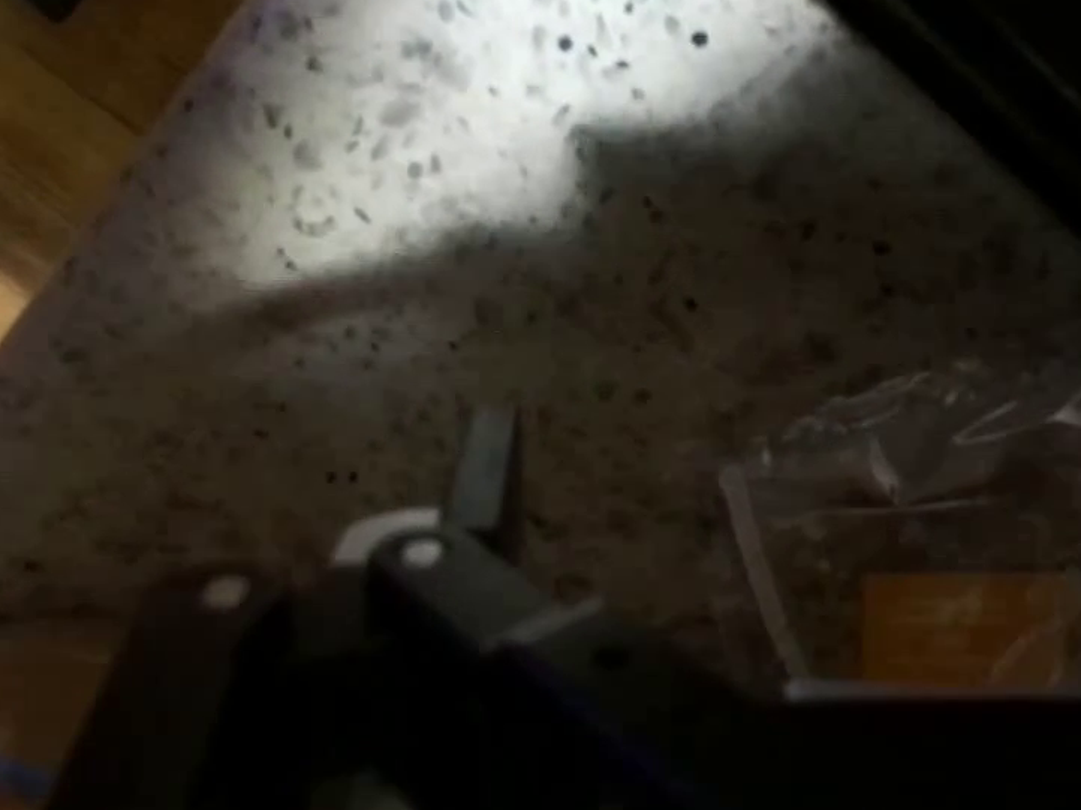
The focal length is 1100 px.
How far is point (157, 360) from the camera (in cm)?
19.2
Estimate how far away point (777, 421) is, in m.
0.195
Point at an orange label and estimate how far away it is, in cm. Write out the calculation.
Pixel: (964, 628)
Edge pixels: (858, 631), (1069, 631)
Size in pixels = 1069 - 858 = 211 px
Physical size ≈ 3.9 cm
Depth = focal length × physical size / size in pixels = 1100 × 3.9 / 211 = 20.3 cm
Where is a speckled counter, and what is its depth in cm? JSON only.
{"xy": [479, 107], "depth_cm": 17.7}
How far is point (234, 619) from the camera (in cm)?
10.2
